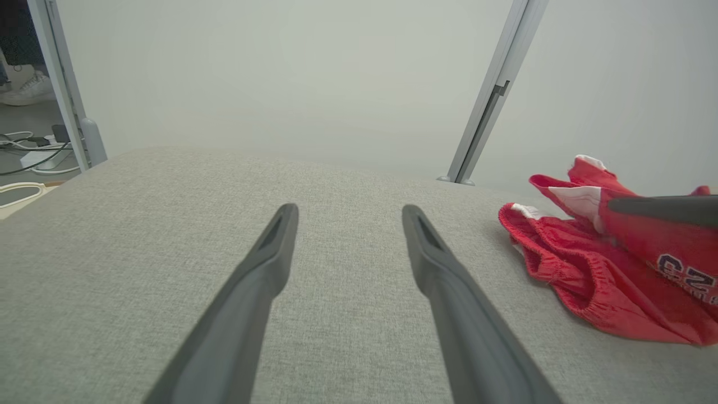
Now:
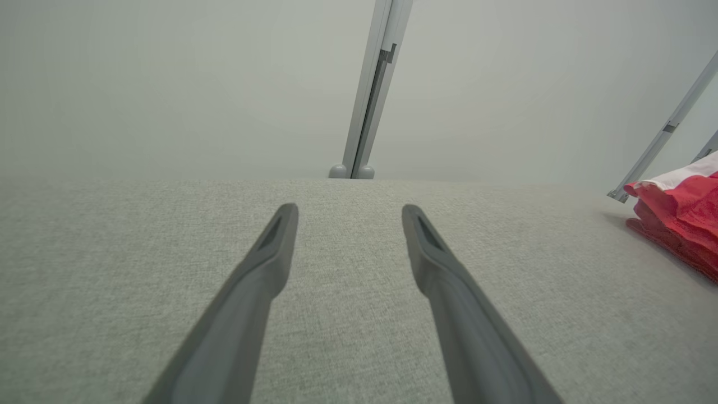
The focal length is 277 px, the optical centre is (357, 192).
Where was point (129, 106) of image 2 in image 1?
[307, 118]
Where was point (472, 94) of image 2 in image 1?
[578, 126]
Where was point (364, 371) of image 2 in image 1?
[477, 268]
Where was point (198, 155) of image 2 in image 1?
[342, 156]
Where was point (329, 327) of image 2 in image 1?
[457, 248]
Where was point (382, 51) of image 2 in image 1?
[496, 86]
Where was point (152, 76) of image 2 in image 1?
[327, 99]
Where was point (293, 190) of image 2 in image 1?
[426, 182]
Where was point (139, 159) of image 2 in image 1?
[304, 154]
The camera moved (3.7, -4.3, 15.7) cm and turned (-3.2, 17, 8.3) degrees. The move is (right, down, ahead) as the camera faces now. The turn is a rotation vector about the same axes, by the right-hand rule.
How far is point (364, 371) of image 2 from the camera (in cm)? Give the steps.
In image 1: (477, 268)
Lens distortion: small
Corrected for the turn = (477, 268) rotated by (3.2, -17, -8.3) degrees = (395, 235)
Disparity in y = 235 − 371 = -136 px
Pixels from centre = 235 − 192 = 43 px
Depth = (focal length × move down − pixels from centre × move ahead) / disparity = (277 × (-4.3) − 43 × 15.7) / (-136) = (-1191.1 − 675.1) / (-136) = -1866.2 / (-136) = 13.7 cm
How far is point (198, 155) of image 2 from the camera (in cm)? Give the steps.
In image 1: (342, 156)
Lens distortion: small
Corrected for the turn = (342, 156) rotated by (3.2, -17, -8.3) degrees = (249, 146)
Disparity in x = 249 − 198 = 51 px
Pixels from centre = 249 − 357 = -108 px
Depth = (focal length × move right − pixels from centre × move ahead) / disparity = (277 × 3.7 − (-108) × 15.7) / 51 = (1024.9 − (-1695.6)) / 51 = 2720.5 / 51 = 53.3 cm
